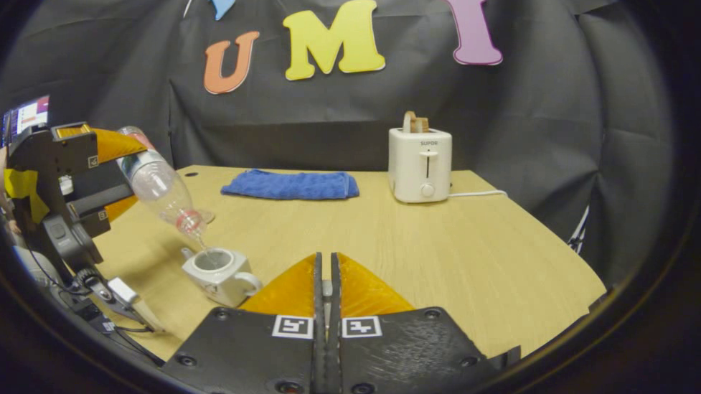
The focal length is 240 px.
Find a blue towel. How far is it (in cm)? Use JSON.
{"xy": [258, 183], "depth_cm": 63.1}
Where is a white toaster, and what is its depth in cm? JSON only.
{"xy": [417, 149], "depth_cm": 45.5}
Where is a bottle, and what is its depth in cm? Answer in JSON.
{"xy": [159, 189], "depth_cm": 19.5}
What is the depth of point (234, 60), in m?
0.948
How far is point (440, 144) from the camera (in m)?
0.441
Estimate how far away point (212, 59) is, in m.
1.015
